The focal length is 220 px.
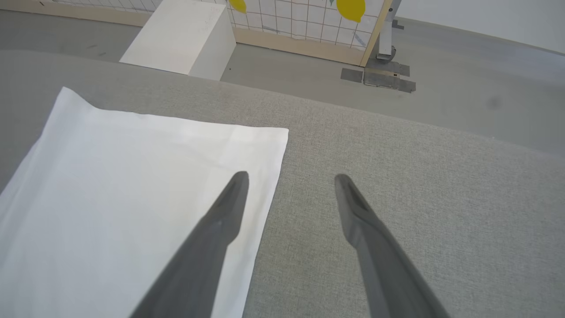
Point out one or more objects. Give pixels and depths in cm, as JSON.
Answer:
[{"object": "white box", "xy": [180, 37], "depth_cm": 59.9}]

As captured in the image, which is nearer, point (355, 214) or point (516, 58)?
point (355, 214)

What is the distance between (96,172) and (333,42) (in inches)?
26.16

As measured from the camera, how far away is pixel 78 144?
9.72 inches

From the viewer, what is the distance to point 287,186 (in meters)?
0.23

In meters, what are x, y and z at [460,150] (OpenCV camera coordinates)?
(0.207, -0.009, 0.250)

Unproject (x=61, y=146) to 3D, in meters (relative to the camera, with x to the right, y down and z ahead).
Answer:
(-0.254, -0.013, 0.239)

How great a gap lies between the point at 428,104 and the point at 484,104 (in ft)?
0.58

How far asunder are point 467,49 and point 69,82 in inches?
41.41

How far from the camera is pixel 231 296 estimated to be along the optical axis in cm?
18.7

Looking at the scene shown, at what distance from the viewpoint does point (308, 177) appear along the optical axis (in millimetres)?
229

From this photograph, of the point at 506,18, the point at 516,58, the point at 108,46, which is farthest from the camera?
the point at 108,46

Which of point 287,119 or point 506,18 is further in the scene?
point 506,18

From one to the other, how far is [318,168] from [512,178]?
0.22m

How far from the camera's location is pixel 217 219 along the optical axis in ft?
0.26

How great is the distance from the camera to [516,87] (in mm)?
667

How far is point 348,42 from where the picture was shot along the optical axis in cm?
63.8

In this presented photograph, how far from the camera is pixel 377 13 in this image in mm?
541
